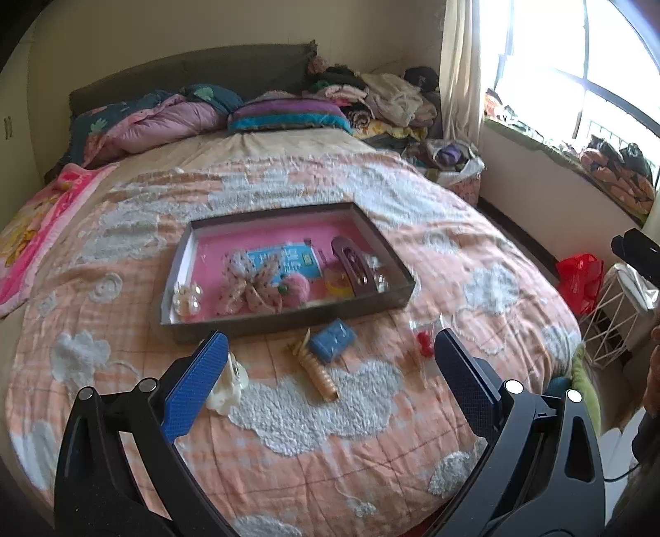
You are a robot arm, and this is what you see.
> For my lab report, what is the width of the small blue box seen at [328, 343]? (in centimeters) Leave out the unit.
3.1
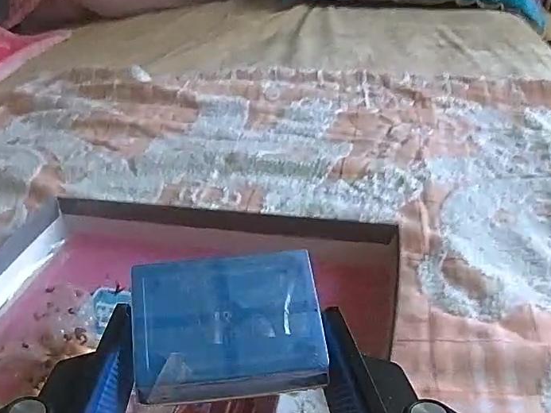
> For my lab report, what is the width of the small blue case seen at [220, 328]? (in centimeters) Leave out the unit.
4.1
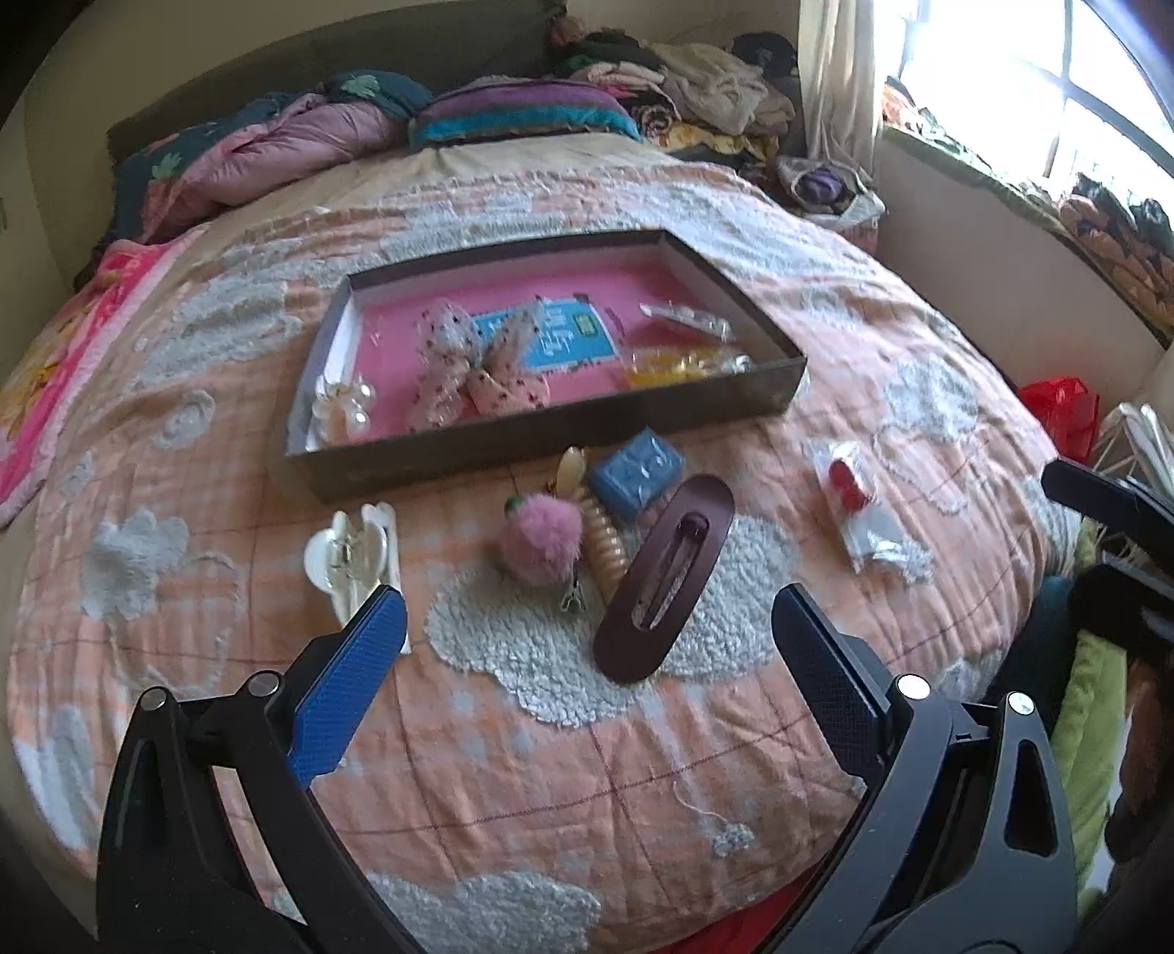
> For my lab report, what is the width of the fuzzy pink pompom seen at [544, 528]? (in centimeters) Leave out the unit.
3.3
